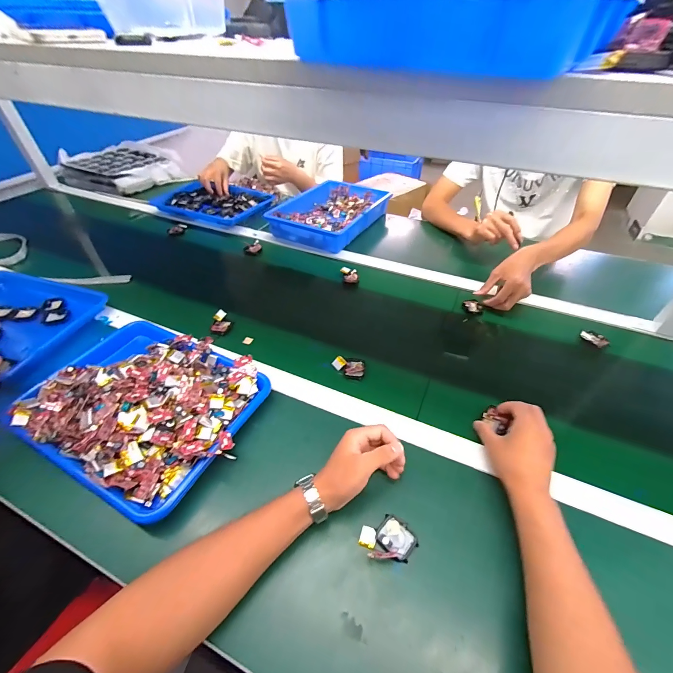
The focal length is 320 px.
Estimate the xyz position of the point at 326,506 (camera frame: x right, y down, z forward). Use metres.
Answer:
(-0.011, 0.196, 0.364)

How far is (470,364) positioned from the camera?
2.666ft

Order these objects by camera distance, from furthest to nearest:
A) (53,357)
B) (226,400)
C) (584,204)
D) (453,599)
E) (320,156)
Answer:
(320,156), (584,204), (53,357), (226,400), (453,599)

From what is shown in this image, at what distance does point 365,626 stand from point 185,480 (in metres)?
0.264

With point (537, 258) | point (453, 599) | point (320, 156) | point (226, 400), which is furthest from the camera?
point (320, 156)

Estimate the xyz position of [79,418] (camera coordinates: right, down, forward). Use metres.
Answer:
(-0.349, 0.112, 0.444)

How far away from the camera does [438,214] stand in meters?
0.972

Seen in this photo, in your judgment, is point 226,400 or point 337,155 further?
point 337,155

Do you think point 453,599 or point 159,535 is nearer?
point 453,599

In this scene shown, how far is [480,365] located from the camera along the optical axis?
2.580 feet

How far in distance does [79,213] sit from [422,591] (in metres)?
1.594

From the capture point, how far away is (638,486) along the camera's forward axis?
517 mm

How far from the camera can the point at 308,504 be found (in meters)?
0.359

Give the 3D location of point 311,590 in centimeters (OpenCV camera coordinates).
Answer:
(-2.7, 27.6, 33.9)

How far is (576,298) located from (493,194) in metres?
0.542

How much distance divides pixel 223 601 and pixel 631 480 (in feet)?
2.175

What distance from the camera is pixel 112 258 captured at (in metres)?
1.359

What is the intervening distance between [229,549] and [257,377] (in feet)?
0.822

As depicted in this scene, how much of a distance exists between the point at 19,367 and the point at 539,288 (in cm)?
116.8

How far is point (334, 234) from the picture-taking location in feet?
2.731

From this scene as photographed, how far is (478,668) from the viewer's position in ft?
0.959

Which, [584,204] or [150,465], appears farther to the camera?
[584,204]

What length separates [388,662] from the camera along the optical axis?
0.997ft
